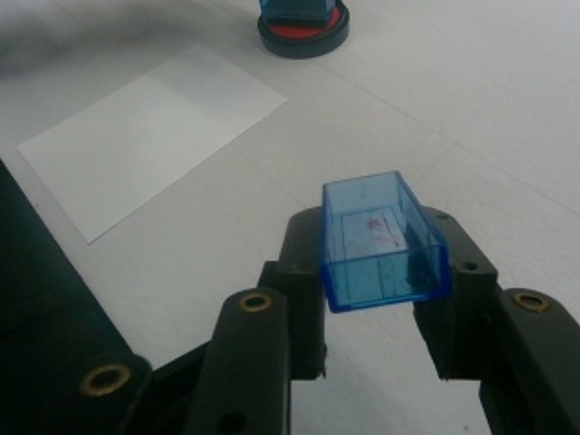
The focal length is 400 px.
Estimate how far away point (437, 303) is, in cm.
8.0
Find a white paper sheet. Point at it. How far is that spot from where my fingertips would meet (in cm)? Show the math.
Where the fingertips would meet: pixel (363, 239), depth: about 11.2 cm
White paper sheet: pixel (107, 158), depth: about 24.7 cm
Forward = object depth - fingertip depth = 24.7 - 11.2 = 13.5 cm
Right of the fingertips: about -15.1 cm
Down from the fingertips: about -4.3 cm
Total distance = sqrt(forward^2 + right^2 + down^2) = sqrt(13.5^2 + (-15.1)^2 + (-4.3)^2) = 20.7 cm
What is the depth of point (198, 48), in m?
0.303
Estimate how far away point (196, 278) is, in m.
0.199
